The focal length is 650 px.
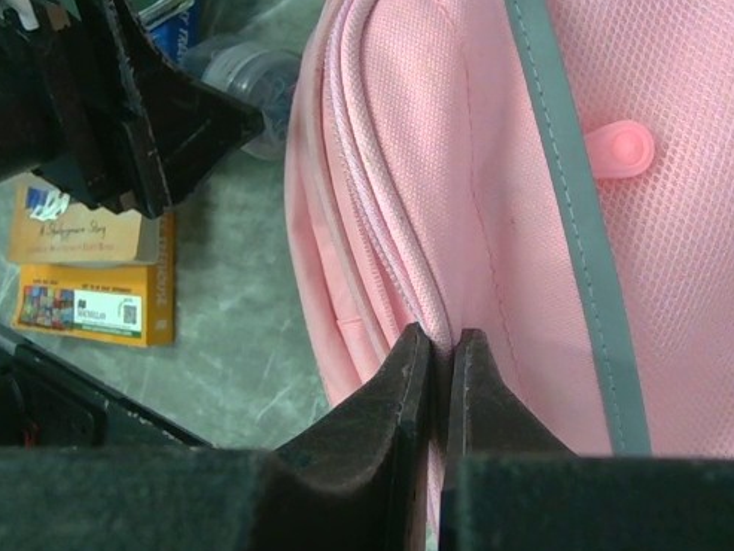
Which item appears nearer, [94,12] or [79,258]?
[94,12]

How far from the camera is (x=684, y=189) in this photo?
0.154 m

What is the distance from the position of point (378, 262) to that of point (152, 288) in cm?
34.0

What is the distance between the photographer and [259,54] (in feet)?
1.187

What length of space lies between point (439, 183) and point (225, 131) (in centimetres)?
22.1

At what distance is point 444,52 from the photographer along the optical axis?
138mm

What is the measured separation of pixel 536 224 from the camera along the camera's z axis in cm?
15.3

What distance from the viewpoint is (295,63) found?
369 mm

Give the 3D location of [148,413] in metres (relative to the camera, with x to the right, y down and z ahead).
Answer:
(-0.152, 0.098, 0.493)

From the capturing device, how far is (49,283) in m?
0.503

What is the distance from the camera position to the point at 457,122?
0.137 m

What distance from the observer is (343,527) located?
5.0 cm

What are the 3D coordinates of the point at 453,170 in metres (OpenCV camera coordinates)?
(0.019, -0.022, 0.136)

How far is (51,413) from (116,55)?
361 millimetres

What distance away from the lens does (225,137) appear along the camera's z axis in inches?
13.15

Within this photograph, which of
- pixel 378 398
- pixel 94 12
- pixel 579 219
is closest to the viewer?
pixel 378 398

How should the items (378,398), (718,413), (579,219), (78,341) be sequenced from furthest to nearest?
(78,341) > (718,413) > (579,219) > (378,398)

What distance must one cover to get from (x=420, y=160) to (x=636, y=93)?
0.066 meters

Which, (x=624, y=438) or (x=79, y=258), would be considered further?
(x=79, y=258)

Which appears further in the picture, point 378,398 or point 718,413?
point 718,413

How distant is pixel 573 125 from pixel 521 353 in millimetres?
57

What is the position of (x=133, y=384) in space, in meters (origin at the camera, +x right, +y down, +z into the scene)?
(-0.164, 0.078, 0.497)

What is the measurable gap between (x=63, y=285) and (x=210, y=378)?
13.3 cm
